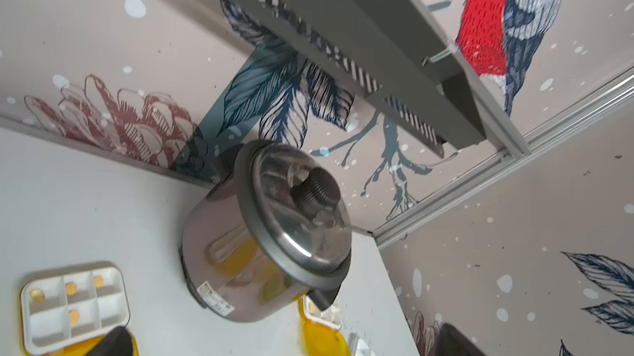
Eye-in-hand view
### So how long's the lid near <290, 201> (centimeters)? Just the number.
18.3

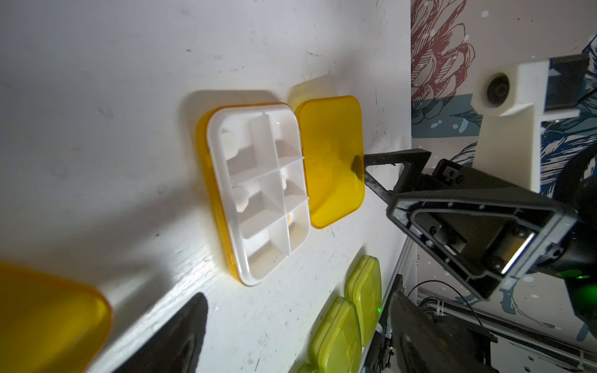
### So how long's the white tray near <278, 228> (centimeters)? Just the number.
9.8

